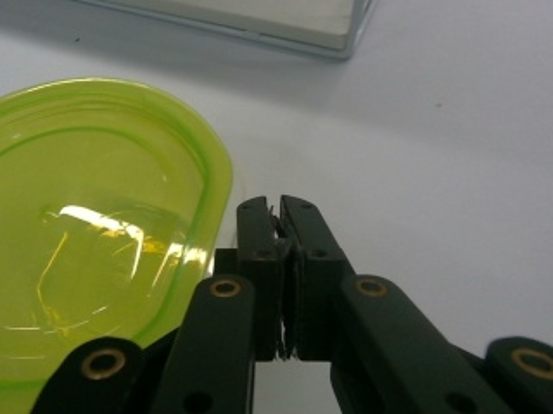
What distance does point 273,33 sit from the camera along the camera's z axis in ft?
0.714

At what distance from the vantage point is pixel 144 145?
186 millimetres

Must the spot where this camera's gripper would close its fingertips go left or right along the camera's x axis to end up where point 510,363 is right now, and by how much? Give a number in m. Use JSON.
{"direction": "right", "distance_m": 0.037}

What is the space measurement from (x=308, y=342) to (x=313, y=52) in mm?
182

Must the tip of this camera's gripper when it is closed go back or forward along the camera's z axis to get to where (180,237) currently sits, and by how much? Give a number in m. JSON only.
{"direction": "forward", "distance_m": 0.054}

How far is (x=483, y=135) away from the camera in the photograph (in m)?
0.190

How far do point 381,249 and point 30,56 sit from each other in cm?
24.2

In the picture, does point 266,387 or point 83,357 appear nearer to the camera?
point 83,357

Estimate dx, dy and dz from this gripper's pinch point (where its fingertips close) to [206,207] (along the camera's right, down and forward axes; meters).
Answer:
(-0.030, -0.006, 0.058)

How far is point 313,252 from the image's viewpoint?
0.081m

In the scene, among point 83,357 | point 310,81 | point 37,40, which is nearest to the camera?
point 83,357

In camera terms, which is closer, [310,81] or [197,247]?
[197,247]

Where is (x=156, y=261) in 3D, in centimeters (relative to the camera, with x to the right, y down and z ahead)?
(-5.3, 2.4, 16.0)

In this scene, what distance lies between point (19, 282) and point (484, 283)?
0.196 metres

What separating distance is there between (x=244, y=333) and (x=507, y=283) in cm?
13.6

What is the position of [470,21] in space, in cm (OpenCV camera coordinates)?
(11.2, -10.8, 22.8)

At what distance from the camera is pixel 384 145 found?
0.189 metres

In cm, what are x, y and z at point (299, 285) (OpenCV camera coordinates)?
(0.5, 1.6, 7.9)

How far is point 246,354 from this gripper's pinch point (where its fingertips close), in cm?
5.9

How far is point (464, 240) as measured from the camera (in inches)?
6.50

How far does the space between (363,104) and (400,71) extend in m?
0.031

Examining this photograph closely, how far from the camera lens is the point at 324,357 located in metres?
0.079

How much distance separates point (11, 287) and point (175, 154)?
95 mm

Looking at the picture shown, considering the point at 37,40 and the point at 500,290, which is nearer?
the point at 500,290

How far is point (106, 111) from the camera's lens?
191 mm

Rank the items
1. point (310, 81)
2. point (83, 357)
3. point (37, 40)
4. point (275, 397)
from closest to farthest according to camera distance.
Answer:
point (83, 357)
point (275, 397)
point (310, 81)
point (37, 40)

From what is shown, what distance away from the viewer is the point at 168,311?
0.144 m
